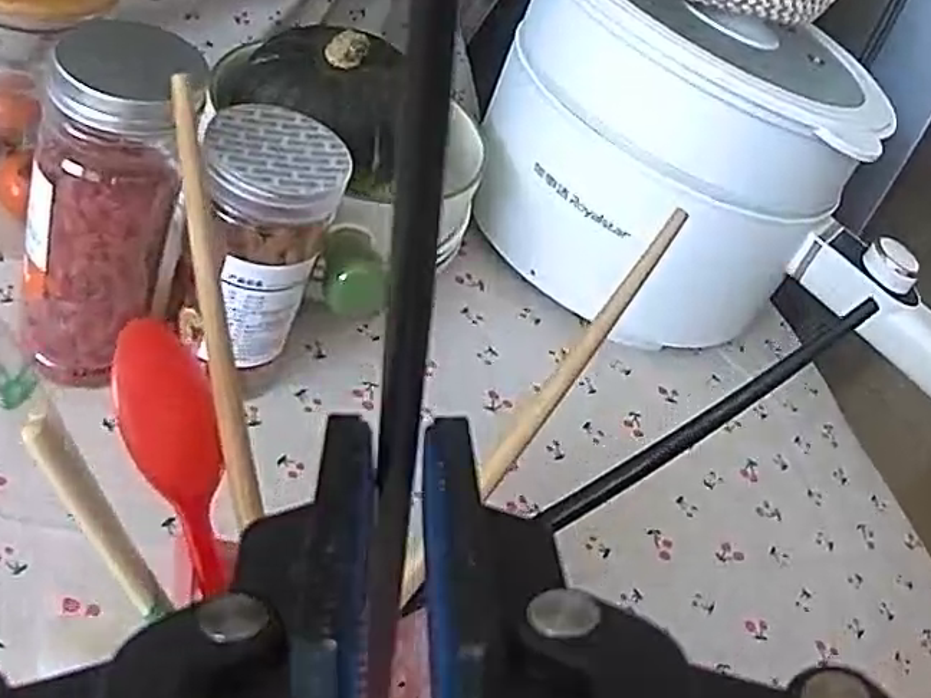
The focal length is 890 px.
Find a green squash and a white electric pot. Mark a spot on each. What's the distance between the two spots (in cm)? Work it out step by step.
Green squash: pixel (336, 73), depth ≈ 43.0 cm
White electric pot: pixel (632, 106), depth ≈ 43.0 cm
Gap across the image ≈ 14.8 cm
Depth gap = 43.0 - 43.0 = 0.0 cm
Total distance = sqrt(gap across the image^2 + depth gap^2) = sqrt(14.8^2 + 0.0^2) = 14.8 cm
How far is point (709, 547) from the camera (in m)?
0.40
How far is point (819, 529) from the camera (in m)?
0.43
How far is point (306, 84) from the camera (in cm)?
42.3
